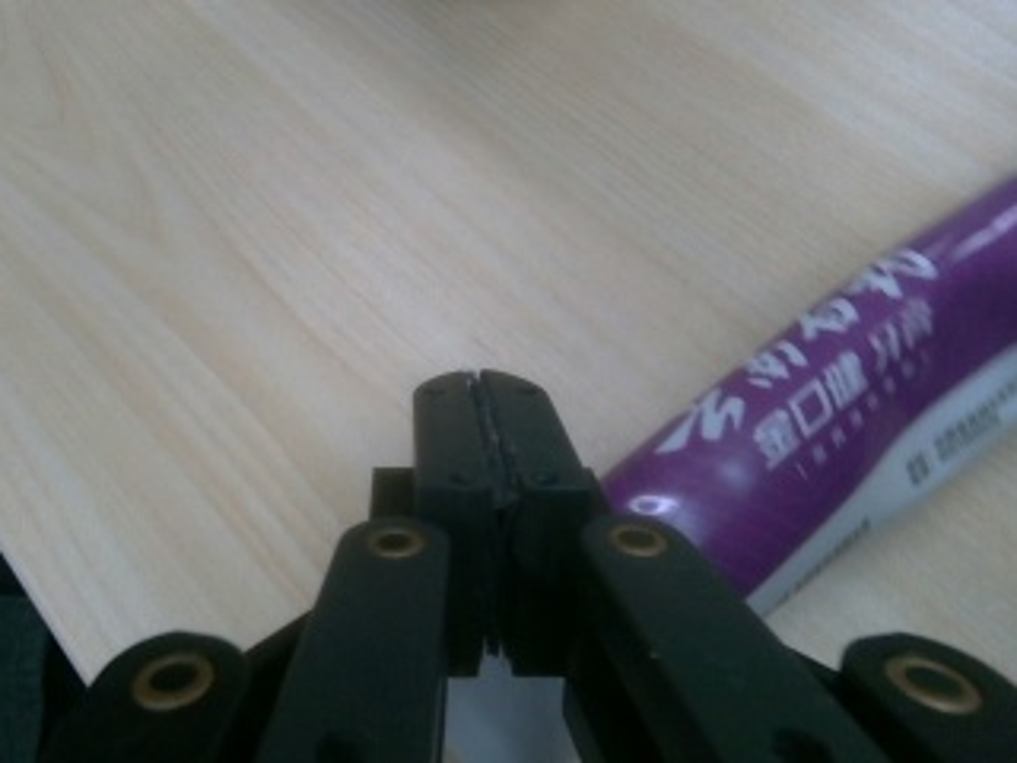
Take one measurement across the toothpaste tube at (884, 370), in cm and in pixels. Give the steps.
Physical span ≈ 3.8 cm
Edge pixels: (830, 297), (957, 469)
Span in the image = √((957 - 830)² + (469 - 297)²) = 214 px
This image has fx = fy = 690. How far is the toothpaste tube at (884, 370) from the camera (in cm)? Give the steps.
Distance = focal length × physical span / span in the image = 690 × 3.8 / 214 = 12.3 cm
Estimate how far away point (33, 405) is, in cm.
14.2
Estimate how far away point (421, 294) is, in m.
0.146
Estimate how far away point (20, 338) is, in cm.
14.9
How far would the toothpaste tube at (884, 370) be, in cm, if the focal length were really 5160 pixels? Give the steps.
Distance = focal length × physical span / span in the image = 5160 × 3.8 / 214 = 91.6 cm
